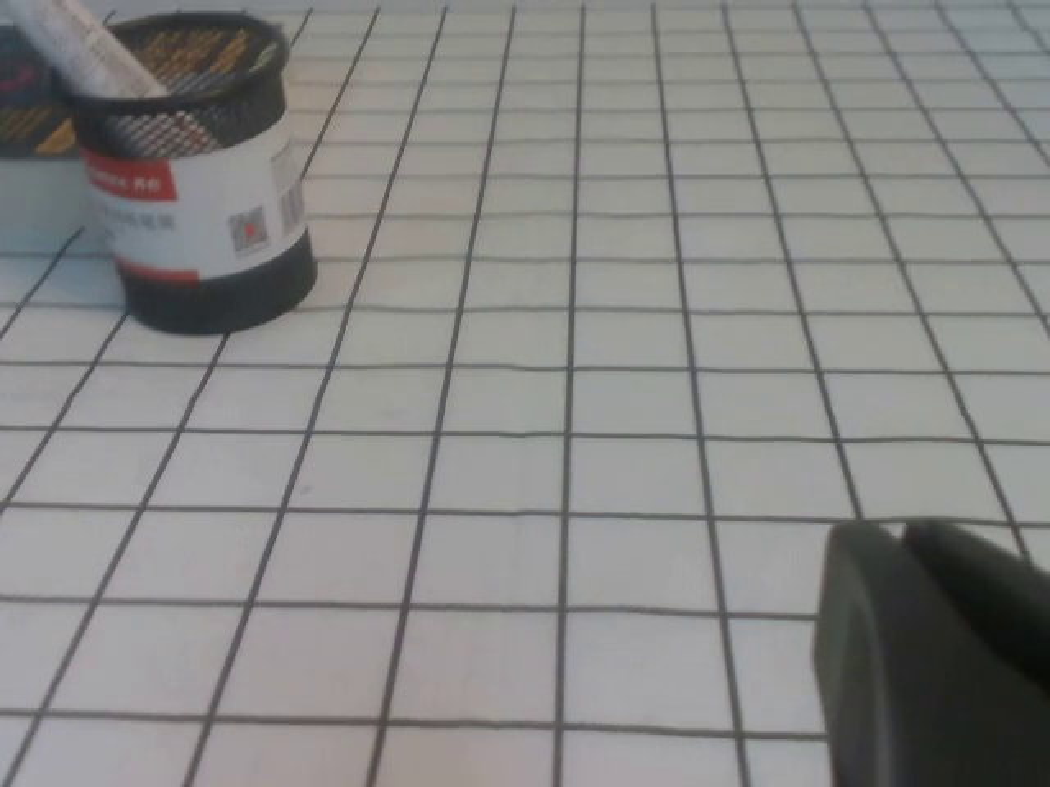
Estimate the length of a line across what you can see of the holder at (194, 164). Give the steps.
Actual size ~ 7.7 cm
Edges: (90, 187), (292, 160)
Apparent size = sqrt((292 - 90)**2 + (187 - 160)**2) = 204 px
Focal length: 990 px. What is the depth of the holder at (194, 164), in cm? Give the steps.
Depth = focal length * actual size / apparent size = 990 * 7.7 / 204 = 37.4 cm
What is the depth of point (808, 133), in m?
0.538
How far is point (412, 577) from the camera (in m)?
0.313
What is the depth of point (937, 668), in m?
0.062
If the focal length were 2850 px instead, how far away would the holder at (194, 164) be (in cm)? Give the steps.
Depth = focal length * actual size / apparent size = 2850 * 7.7 / 204 = 107.6 cm
